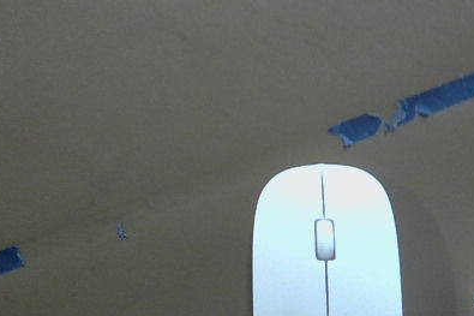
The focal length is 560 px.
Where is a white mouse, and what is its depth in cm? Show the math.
Location: (327, 266)
Edges: (254, 271), (399, 268)
Span in the image = √((399 - 254)² + (271 - 268)²) = 145 px
True span ≈ 5.5 cm
Distance = focal length · true span / span in the image = 560 · 5.5 / 145 = 21.2 cm
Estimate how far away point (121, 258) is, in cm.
23.9
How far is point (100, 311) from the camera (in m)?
0.241
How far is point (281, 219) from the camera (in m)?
0.216
